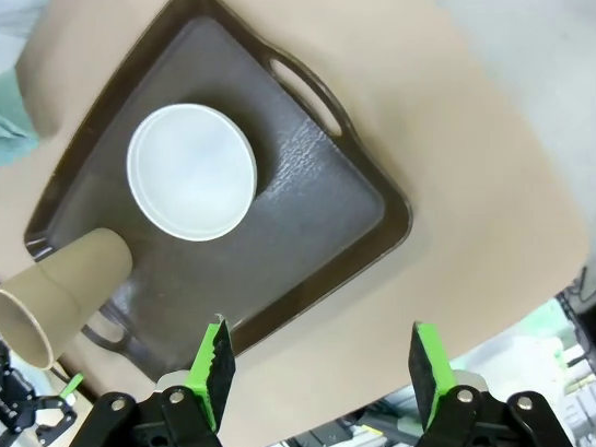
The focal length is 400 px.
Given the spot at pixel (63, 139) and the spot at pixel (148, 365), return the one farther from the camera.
the spot at pixel (148, 365)
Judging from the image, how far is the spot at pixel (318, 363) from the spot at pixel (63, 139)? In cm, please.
about 38.7 cm
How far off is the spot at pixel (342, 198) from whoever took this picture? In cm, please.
about 35.1 cm
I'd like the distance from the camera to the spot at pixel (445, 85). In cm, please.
about 30.0 cm
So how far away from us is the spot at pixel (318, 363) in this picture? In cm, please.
about 43.6 cm
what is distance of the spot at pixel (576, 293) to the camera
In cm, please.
about 125.1 cm
